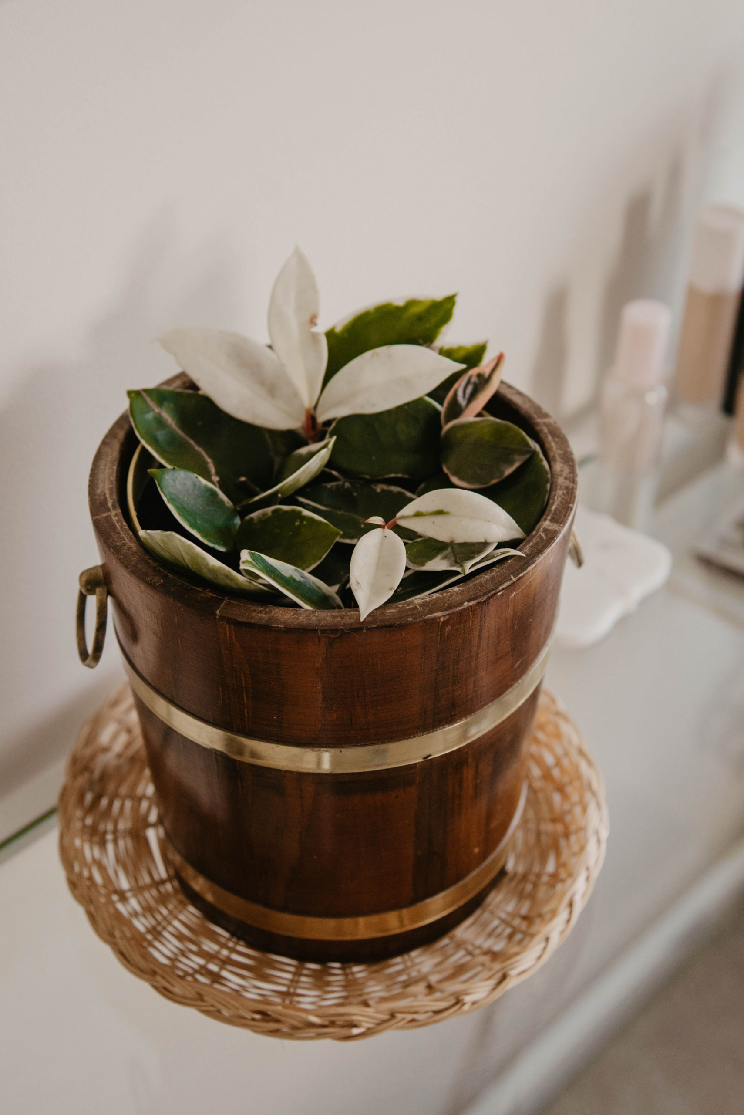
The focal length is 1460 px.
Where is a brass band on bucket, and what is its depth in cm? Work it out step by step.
Pixel: (340, 755)
Edge pixels: (163, 721), (533, 691)
Apparent size = sqrt((533 - 163)**2 + (721 - 691)**2) = 371 px
True size ~ 14.5 cm
Depth = focal length * true size / apparent size = 1460 * 14.5 / 371 = 57.1 cm
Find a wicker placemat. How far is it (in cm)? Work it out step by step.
Pixel: (322, 989)
Edge pixels: (72, 891), (580, 904)
Apparent size = sqrt((580 - 72)**2 + (904 - 891)**2) = 508 px
True size ~ 23.3 cm
Depth = focal length * true size / apparent size = 1460 * 23.3 / 508 = 67.0 cm
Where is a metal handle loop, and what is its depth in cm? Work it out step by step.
Pixel: (102, 611)
Edge pixels: (89, 668), (94, 565)
Apparent size = sqrt((94 - 89)**2 + (668 - 565)**2) = 103 px
True size ~ 4.2 cm
Depth = focal length * true size / apparent size = 1460 * 4.2 / 103 = 59.5 cm
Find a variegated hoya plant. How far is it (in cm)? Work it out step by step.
Pixel: (333, 457)
Edge pixels: (143, 444), (547, 464)
Apparent size = sqrt((547 - 143)**2 + (464 - 444)**2) = 404 px
True size ~ 16.8 cm
Depth = focal length * true size / apparent size = 1460 * 16.8 / 404 = 60.7 cm
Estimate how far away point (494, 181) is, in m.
0.833
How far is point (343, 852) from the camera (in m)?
0.600
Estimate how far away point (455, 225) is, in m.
0.826
